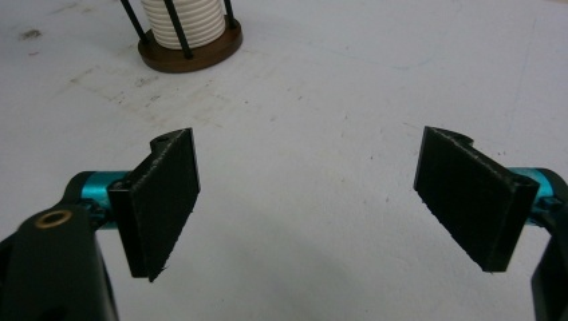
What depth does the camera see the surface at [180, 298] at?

Around 146 mm

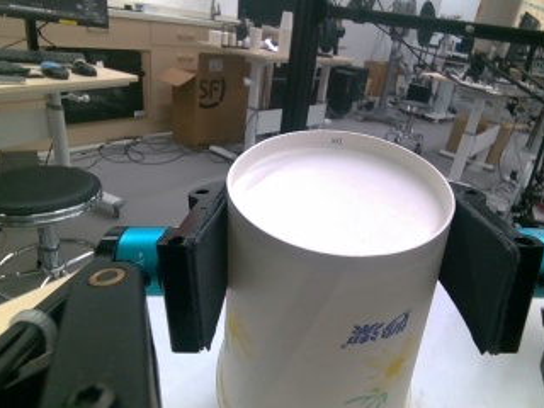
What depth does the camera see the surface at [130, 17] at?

Around 2418 mm

